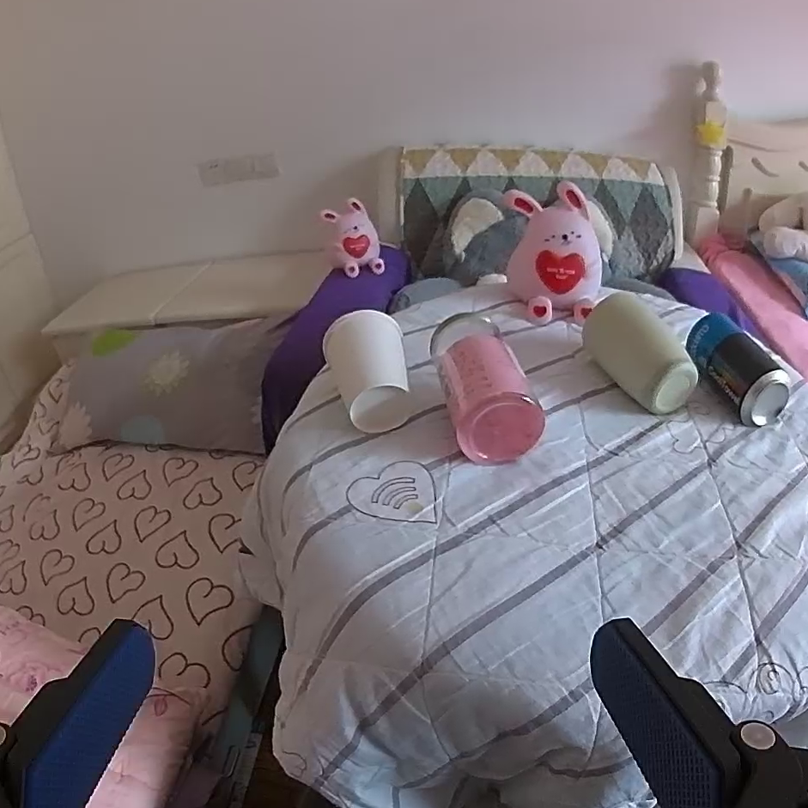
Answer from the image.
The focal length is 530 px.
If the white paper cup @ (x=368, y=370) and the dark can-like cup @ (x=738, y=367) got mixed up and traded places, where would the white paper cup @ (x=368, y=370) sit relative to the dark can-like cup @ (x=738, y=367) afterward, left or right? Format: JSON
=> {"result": "right"}
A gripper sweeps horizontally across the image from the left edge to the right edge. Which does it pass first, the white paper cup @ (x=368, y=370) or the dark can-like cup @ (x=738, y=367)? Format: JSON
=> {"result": "the white paper cup"}
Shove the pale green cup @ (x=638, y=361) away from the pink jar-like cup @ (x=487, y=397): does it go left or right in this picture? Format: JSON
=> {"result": "right"}
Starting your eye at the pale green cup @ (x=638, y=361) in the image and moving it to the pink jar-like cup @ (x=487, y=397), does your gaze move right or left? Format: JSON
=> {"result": "left"}
